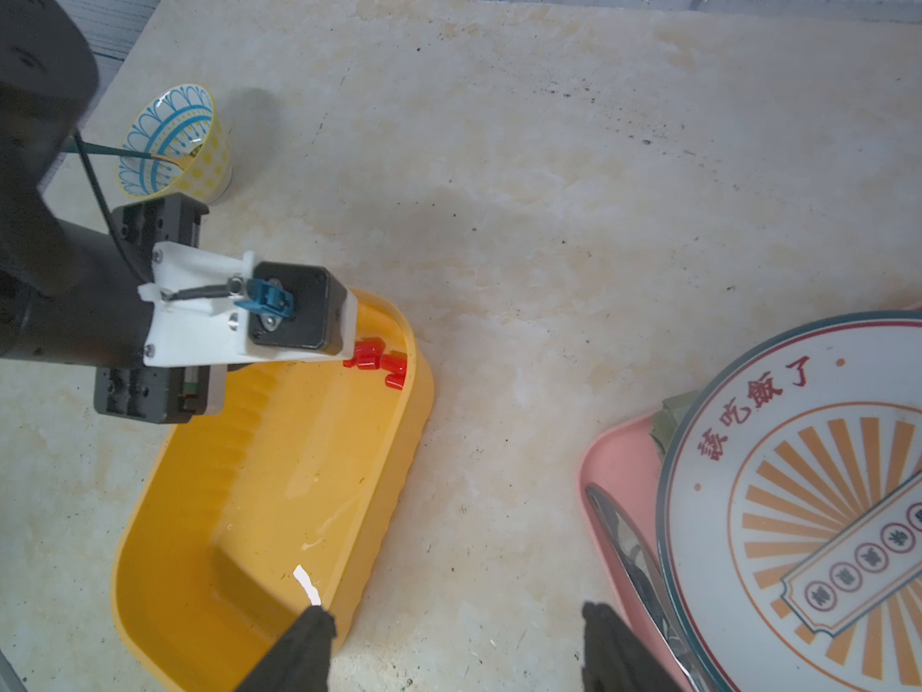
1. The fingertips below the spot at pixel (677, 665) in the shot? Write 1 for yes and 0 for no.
0
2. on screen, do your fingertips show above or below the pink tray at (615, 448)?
below
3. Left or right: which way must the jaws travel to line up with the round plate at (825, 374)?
right
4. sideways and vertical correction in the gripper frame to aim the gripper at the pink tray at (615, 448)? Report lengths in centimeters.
9.4cm to the right, 5.7cm down
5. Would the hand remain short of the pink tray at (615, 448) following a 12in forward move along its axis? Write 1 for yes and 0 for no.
0
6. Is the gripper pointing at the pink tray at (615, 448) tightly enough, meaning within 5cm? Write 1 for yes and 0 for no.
0
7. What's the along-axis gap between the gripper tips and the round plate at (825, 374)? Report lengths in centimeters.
12.4cm
